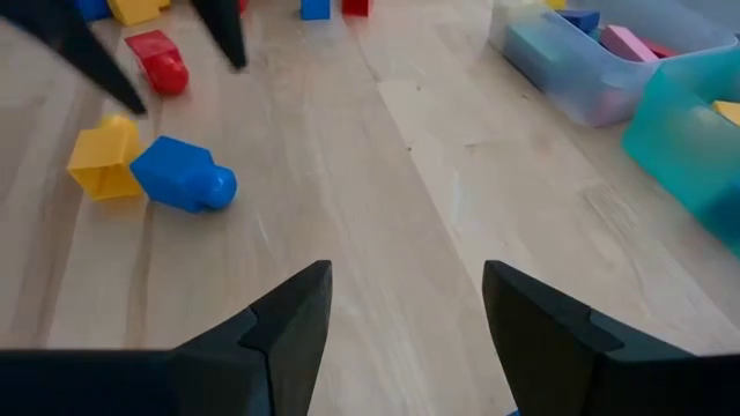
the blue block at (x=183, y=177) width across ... 42 mm
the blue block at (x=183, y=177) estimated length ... 64 mm
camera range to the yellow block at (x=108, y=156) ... 236 mm
